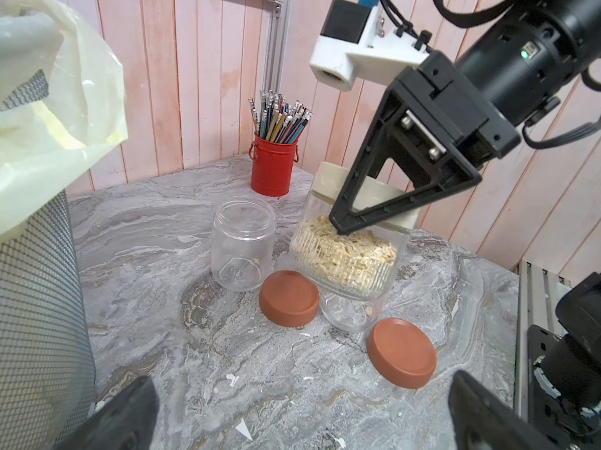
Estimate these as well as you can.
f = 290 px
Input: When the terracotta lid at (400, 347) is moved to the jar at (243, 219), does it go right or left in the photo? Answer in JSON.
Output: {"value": "left"}
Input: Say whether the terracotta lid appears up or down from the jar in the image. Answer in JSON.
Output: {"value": "down"}
